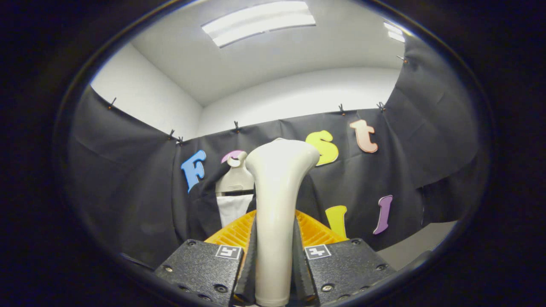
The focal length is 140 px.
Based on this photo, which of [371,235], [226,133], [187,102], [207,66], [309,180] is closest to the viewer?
[309,180]

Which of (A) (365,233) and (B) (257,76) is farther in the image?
(B) (257,76)

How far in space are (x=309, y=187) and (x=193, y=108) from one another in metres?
2.196

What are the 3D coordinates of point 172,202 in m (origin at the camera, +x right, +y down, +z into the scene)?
(-0.743, 0.384, 0.699)

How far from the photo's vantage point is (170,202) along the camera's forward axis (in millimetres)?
690

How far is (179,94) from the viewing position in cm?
140.7

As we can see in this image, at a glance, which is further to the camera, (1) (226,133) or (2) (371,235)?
(1) (226,133)

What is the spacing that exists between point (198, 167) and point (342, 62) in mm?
2553

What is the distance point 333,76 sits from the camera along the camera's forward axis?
1.586 m

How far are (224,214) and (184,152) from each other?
925 mm

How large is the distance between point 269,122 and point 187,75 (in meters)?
1.583

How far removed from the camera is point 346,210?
630 mm

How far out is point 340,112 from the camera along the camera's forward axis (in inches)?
37.06

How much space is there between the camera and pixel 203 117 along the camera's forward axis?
1.868 m

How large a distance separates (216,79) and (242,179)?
1964mm

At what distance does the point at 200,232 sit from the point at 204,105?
93.40 inches

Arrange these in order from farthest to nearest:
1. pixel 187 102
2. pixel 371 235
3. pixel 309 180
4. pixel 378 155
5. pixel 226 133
pixel 187 102, pixel 226 133, pixel 378 155, pixel 371 235, pixel 309 180

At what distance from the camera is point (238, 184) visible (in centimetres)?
36.7

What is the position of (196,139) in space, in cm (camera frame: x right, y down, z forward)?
(-67.6, -15.8, 101.3)

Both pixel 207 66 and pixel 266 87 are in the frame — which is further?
pixel 266 87

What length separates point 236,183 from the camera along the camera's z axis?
1.219ft

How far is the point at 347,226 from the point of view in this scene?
592mm

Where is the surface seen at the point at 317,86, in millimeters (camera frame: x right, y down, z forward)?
(533, -1047, 1552)
